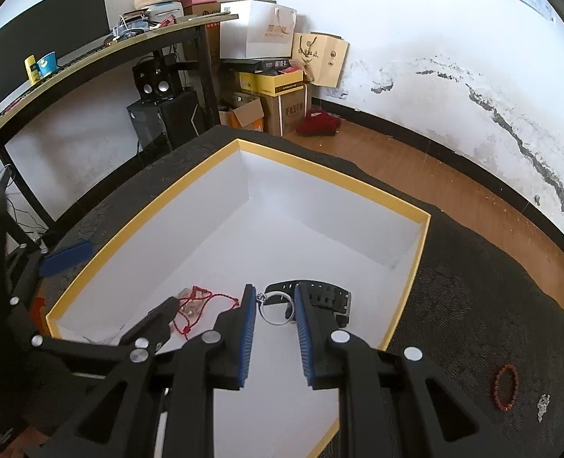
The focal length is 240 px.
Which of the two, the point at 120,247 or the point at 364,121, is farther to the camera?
the point at 364,121

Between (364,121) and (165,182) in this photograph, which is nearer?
(165,182)

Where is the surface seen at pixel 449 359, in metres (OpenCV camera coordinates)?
(0.199, 0.152, 0.196)

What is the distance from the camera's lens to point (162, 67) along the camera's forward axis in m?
0.71

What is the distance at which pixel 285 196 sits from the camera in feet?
0.99

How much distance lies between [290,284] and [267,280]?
0.07 m

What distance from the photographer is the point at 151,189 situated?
39.6 cm

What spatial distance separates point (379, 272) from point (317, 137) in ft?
3.98

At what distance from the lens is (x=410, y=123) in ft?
3.91

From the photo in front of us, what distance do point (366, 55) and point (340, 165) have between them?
1179 mm

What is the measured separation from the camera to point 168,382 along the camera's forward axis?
0.06 metres

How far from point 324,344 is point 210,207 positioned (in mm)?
251

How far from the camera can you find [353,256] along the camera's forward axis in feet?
0.95

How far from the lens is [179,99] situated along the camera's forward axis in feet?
2.69

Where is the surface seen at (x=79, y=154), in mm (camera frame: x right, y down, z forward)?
(-1033, -393, 838)

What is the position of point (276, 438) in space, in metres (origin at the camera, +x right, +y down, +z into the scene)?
(-0.004, 0.201, 0.161)

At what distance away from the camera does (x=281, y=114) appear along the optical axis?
121.3cm

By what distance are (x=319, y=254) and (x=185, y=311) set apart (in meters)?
0.18

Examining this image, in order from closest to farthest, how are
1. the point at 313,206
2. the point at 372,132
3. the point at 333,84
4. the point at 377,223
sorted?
the point at 377,223
the point at 313,206
the point at 333,84
the point at 372,132

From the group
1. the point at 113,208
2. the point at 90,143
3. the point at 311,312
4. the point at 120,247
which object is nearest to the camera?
the point at 311,312

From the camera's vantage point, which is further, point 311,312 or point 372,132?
point 372,132

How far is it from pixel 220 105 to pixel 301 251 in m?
1.23

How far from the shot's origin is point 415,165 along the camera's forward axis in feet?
3.80
